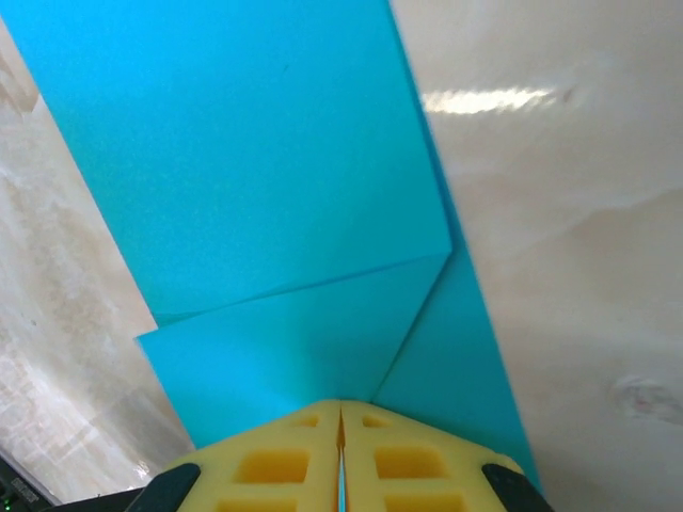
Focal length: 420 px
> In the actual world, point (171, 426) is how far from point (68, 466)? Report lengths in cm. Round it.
My estimate is 17 cm.
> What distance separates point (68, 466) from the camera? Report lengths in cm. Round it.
It's 26 cm away.
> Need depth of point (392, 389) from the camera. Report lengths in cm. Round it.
8 cm.
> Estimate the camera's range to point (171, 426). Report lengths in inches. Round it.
6 in or so.
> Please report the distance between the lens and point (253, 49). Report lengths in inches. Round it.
3 in or so.
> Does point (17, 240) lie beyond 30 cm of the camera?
No.
